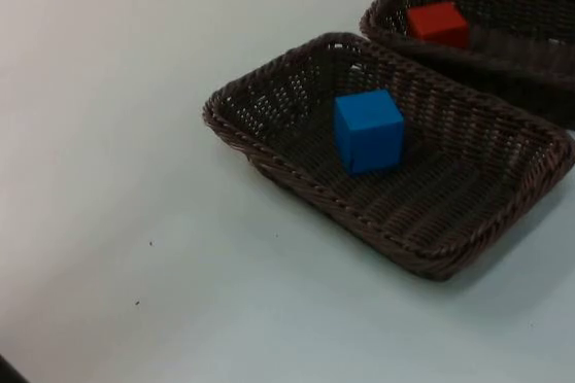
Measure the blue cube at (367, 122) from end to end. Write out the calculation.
True size ≈ 6.8 cm
Opposite edges: (363, 93), (375, 169)
Apparent size = √((375 - 363)² + (169 - 93)²) = 77 px
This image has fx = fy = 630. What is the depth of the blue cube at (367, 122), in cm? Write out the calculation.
Distance from the camera = focal length · true size / apparent size = 630 · 6.8 / 77 = 55.6 cm
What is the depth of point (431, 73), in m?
0.583
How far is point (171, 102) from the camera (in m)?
0.683
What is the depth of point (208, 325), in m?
0.483
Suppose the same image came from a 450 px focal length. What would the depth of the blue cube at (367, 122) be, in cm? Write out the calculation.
Distance from the camera = focal length · true size / apparent size = 450 · 6.8 / 77 = 39.7 cm
